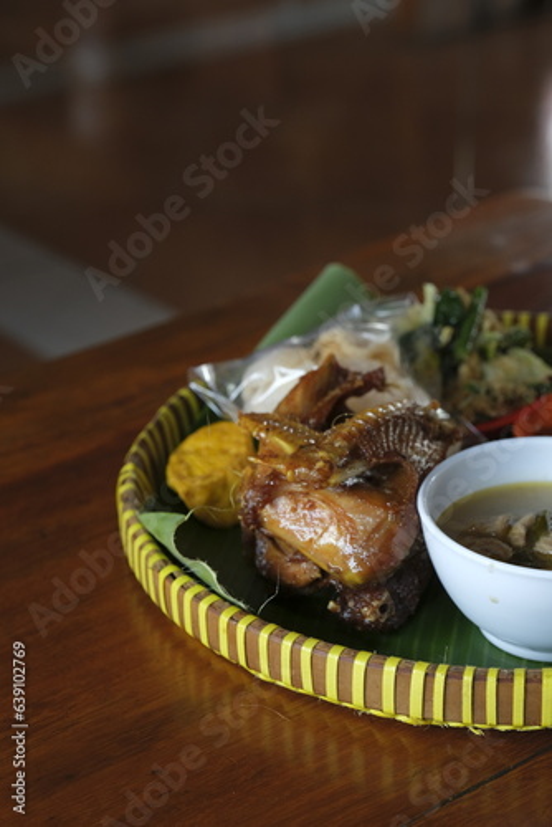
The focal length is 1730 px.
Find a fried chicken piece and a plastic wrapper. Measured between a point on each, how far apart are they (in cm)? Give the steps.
Fried chicken piece: at (344, 505), depth ~ 84.2 cm
Plastic wrapper: at (308, 353), depth ~ 103.7 cm
Difference in the image plane ~ 8.2 cm
Depth difference = 103.7 - 84.2 = 19.5 cm
Total distance = sqrt(difference in the image plane**2 + depth difference**2) = sqrt(8.2**2 + 19.5**2) = 21.2 cm
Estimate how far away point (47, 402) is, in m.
1.123
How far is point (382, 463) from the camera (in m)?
0.866
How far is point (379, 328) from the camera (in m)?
1.083
